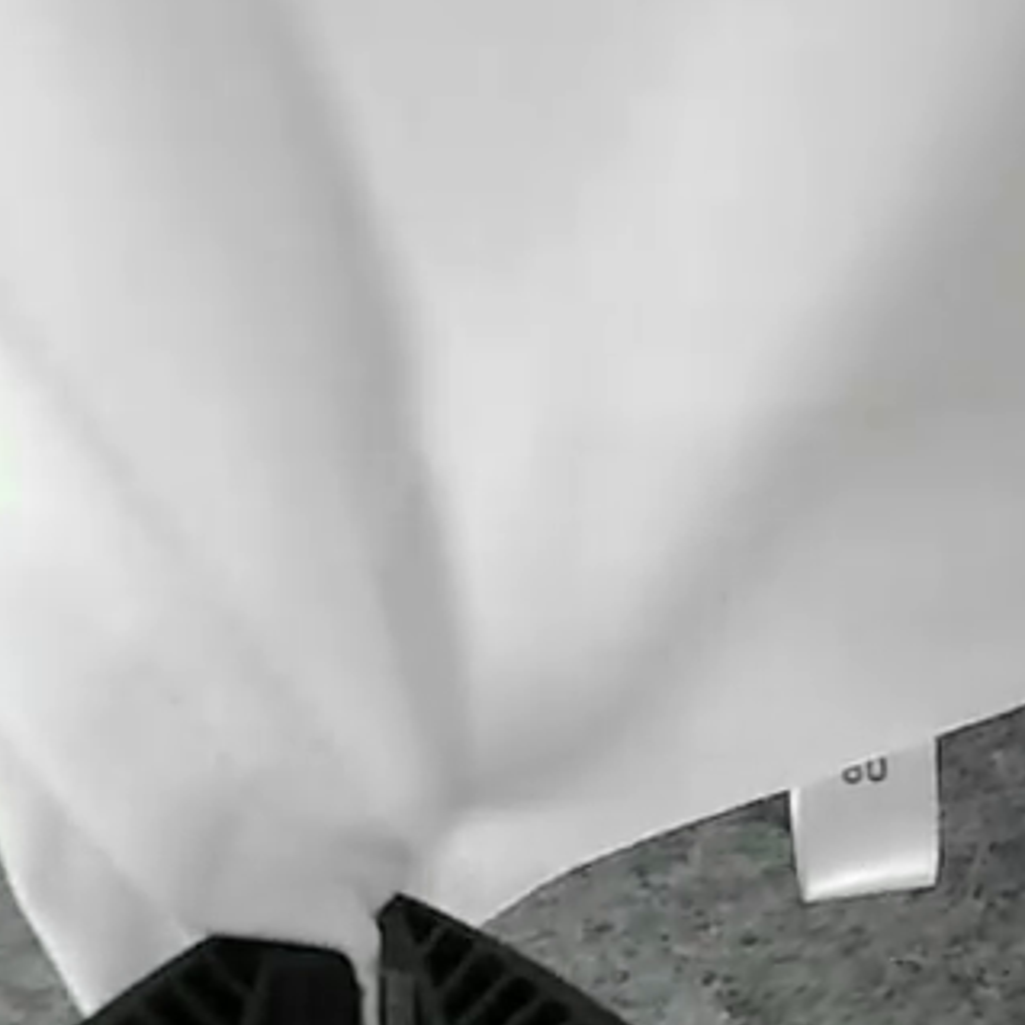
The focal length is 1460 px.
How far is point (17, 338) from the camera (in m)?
0.107
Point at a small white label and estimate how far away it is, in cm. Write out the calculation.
Location: (865, 824)
Opposite edges: (791, 830), (941, 811)
Size in the image = √((941 − 791)² + (830 − 811)²) = 151 px
Real size ≈ 1.5 cm
Depth = focal length × real size ÷ size in the image = 1460 × 1.5 ÷ 151 = 14.5 cm
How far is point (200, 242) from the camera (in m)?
0.104
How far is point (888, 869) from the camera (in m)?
0.155
